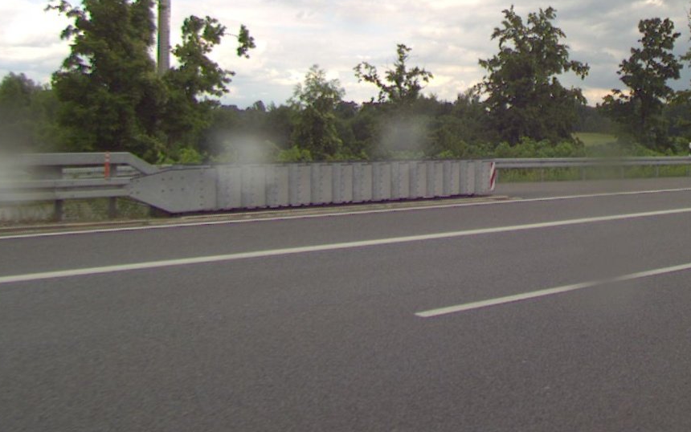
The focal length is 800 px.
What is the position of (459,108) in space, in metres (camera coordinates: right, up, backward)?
(5.64, 5.11, -38.71)

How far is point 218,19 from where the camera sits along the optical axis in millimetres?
33809

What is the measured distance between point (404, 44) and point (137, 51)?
12.0m

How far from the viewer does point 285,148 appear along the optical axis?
27.9 m

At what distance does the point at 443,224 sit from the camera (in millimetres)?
13063

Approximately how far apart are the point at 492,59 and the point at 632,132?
890 centimetres

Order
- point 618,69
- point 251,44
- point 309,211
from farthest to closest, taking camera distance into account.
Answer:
point 618,69, point 251,44, point 309,211

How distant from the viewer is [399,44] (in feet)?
118

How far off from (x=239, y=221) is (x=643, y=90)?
111ft

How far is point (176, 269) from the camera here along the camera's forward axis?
359 inches

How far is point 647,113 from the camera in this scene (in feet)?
144

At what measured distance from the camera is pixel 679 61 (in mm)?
40542

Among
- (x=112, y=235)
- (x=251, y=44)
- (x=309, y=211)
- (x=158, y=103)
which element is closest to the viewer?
(x=112, y=235)

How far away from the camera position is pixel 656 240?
10.9 metres

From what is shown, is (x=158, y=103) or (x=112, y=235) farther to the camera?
(x=158, y=103)

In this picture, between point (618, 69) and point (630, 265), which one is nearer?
point (630, 265)

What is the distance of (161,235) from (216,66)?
20057mm

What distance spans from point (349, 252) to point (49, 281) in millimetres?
3465

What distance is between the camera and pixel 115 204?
47.8ft

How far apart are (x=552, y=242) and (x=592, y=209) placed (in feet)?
16.0

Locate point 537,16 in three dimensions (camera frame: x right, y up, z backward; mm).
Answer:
(9241, 9225, -37047)

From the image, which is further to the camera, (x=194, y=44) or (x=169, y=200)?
(x=194, y=44)

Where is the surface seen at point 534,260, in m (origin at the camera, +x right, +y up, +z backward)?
(2.24, -0.52, -9.33)
